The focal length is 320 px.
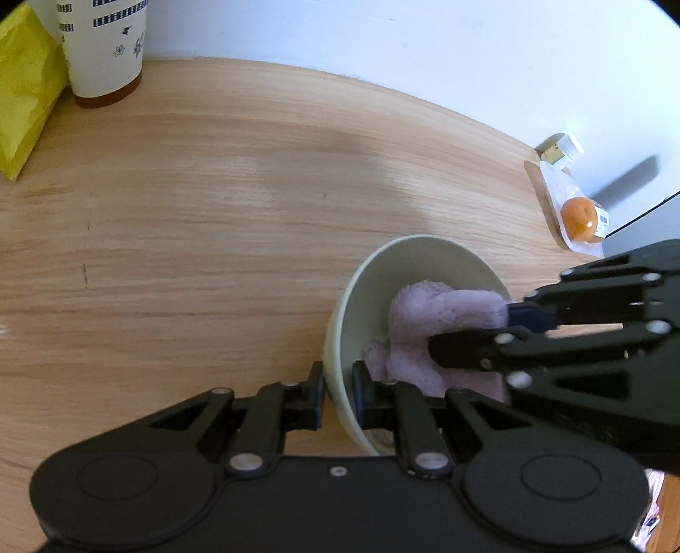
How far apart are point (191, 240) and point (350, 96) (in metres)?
0.207

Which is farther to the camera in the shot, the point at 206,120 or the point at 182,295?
the point at 206,120

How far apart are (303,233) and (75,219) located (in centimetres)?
15.2

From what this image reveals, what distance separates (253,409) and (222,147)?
18.5cm

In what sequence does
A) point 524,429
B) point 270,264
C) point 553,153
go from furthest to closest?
point 553,153, point 270,264, point 524,429

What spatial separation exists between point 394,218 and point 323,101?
5.05 inches

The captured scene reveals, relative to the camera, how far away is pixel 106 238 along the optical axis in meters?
0.151

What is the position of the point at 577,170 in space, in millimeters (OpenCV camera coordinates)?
(459, -232, 453)

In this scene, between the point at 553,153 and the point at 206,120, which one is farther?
the point at 553,153

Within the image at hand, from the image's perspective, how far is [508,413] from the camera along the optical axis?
0.247 ft

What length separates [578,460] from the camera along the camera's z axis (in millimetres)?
47

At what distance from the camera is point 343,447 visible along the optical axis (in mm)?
166

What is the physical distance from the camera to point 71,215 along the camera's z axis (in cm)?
14.3

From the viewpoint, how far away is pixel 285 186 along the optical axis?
206mm

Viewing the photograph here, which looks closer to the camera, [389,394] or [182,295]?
[389,394]

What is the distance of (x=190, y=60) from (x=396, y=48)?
0.199m

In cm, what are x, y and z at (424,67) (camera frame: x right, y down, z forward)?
(9.2, -23.8, 27.0)

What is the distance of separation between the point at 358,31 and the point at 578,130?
0.380m

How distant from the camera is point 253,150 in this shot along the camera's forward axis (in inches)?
8.12

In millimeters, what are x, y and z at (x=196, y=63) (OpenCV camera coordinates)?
(-129, -208, 214)

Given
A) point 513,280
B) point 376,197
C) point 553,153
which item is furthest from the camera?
point 553,153

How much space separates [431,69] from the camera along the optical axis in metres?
0.272

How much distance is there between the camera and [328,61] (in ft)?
0.843
